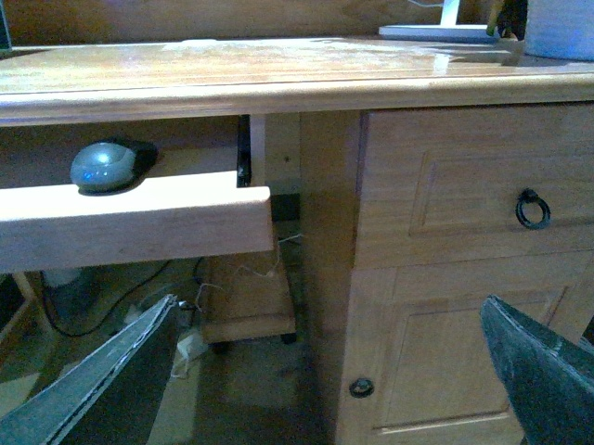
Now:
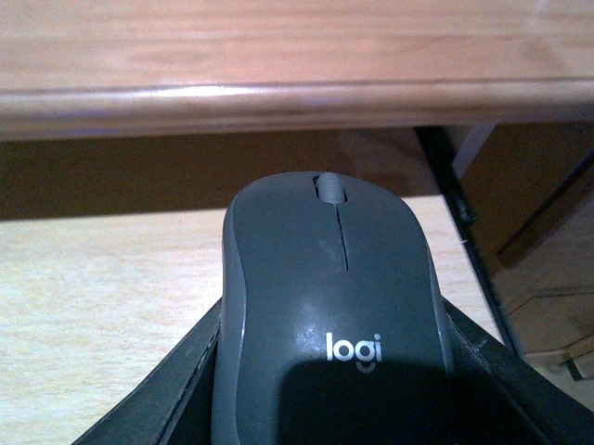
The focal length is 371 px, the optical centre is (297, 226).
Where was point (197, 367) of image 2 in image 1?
on the gripper
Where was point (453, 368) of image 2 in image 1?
on the gripper
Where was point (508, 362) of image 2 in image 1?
on the gripper
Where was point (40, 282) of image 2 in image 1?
out of view
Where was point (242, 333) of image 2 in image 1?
moved
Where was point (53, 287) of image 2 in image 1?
out of view
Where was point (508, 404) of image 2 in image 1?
on the gripper
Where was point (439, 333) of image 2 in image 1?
on the gripper
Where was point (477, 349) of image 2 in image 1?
on the gripper
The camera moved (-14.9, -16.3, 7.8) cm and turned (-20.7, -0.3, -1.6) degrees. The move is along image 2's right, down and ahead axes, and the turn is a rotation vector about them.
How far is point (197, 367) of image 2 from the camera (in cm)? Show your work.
In image 1: it moves with the camera, so can't triangulate
Estimated depth ≈ 7.1 cm
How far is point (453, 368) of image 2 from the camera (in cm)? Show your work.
In image 1: it moves with the camera, so can't triangulate
Estimated depth ≈ 8.1 cm
